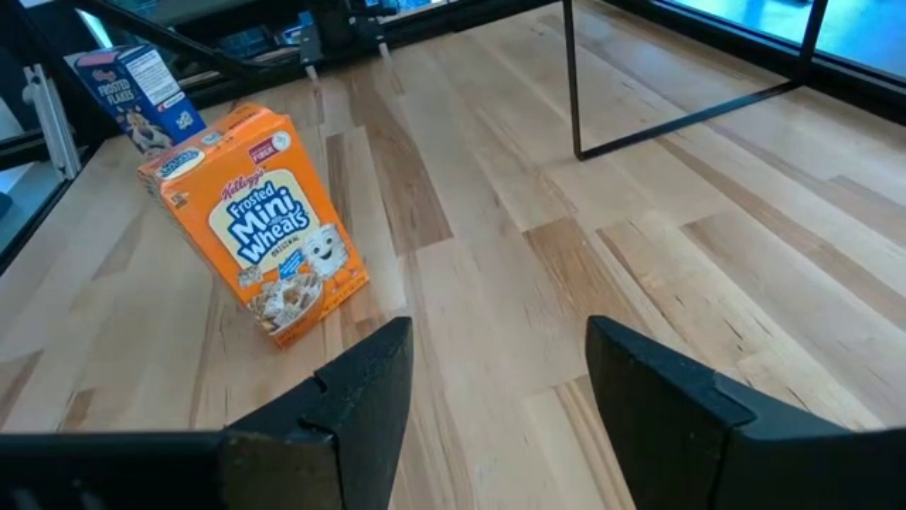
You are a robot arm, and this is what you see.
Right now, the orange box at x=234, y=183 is 18.3 cm from the gripper tips.
